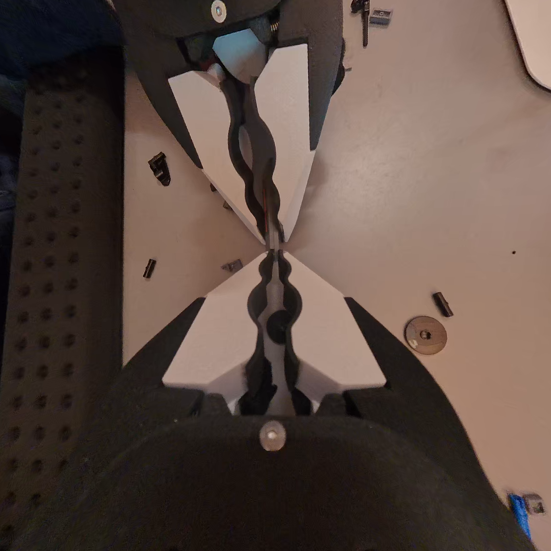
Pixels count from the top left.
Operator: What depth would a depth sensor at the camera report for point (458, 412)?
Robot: About 14.0 cm
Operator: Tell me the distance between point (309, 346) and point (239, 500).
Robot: About 4.1 cm
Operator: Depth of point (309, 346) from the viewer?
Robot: About 7.4 cm
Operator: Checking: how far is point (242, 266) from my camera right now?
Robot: About 18.1 cm
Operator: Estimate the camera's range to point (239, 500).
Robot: About 4.1 cm
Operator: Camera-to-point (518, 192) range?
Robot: About 15.2 cm
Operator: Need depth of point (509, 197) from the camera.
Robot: About 15.3 cm
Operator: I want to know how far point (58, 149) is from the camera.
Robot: About 20.7 cm
